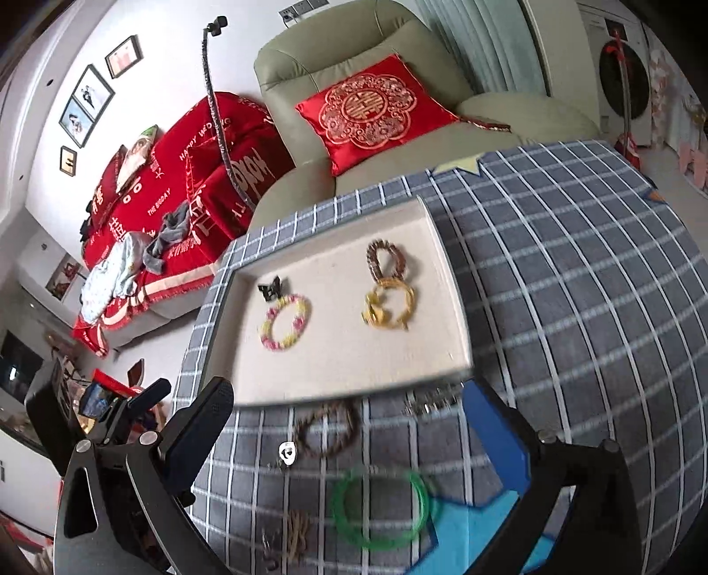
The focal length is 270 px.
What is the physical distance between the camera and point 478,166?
1.068 ft

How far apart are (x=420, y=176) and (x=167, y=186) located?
165.3 centimetres

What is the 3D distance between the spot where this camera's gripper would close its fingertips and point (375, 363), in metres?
0.111

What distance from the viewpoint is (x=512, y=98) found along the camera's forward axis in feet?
1.684

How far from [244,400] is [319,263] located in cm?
19.4

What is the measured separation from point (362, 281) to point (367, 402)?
13.3cm

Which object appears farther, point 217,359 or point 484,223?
point 217,359

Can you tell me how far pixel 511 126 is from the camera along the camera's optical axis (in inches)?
18.62

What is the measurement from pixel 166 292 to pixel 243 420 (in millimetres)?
1191

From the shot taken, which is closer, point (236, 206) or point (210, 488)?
point (210, 488)

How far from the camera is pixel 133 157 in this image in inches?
45.63

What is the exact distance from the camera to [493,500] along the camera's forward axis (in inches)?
5.13

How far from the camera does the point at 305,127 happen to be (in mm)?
862

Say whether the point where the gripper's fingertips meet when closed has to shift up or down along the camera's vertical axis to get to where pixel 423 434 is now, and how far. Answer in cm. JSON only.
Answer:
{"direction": "down", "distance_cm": 6.4}

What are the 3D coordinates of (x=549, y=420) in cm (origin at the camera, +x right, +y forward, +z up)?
(14.6, 14.2, -8.6)

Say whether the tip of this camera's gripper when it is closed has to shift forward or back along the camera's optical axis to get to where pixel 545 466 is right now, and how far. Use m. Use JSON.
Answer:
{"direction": "back", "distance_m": 0.080}

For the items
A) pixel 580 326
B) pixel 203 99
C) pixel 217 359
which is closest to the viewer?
pixel 580 326

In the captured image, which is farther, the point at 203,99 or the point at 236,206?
the point at 203,99

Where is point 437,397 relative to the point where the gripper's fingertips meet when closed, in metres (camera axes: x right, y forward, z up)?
(0.069, 0.065, -0.038)

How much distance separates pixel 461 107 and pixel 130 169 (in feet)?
6.147

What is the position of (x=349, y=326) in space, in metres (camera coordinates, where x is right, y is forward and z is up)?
(0.003, 0.270, -0.024)

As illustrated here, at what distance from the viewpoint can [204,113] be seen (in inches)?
41.66

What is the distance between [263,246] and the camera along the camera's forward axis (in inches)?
18.31

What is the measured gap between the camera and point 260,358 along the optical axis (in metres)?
0.303

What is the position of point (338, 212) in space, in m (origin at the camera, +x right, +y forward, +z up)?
(-0.013, 0.410, 0.139)

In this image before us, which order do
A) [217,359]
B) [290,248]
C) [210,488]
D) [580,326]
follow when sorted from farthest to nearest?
[290,248] → [217,359] → [210,488] → [580,326]

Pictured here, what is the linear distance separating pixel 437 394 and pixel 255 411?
0.191 meters
